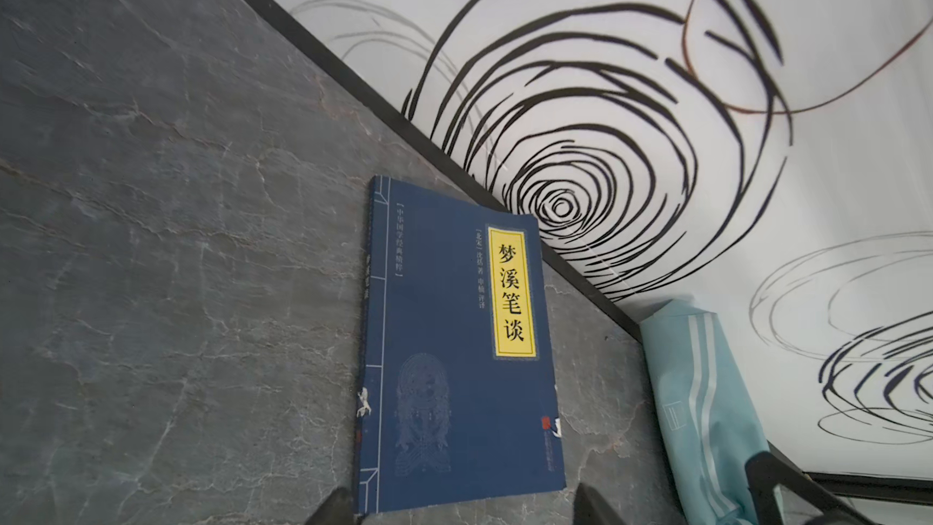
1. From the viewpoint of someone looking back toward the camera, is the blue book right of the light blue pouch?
yes
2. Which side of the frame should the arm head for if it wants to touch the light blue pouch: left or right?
right
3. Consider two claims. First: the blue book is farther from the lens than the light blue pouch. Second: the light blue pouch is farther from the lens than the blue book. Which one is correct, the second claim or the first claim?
the second claim
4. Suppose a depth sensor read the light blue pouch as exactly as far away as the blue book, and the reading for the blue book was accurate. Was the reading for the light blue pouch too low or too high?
too low
